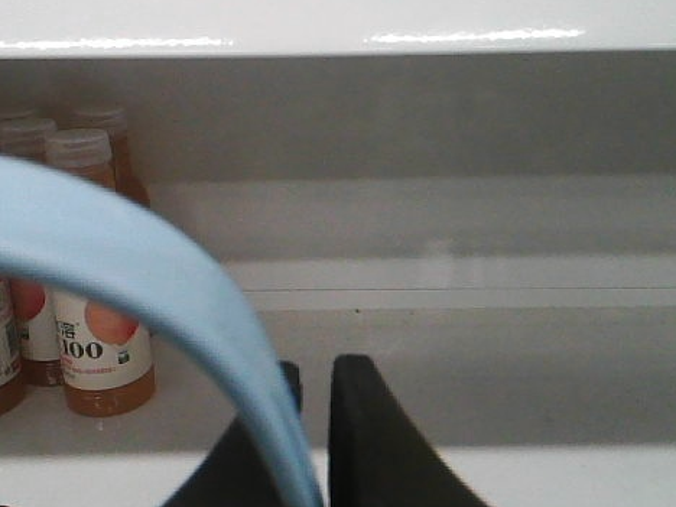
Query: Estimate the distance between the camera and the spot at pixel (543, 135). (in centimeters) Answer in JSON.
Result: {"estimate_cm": 60}
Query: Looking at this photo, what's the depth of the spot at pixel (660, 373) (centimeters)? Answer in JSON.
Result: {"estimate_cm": 56}
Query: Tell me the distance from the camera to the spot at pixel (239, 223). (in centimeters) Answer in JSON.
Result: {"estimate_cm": 62}
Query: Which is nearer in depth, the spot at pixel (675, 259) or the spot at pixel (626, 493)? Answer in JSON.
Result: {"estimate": "spot at pixel (626, 493)"}
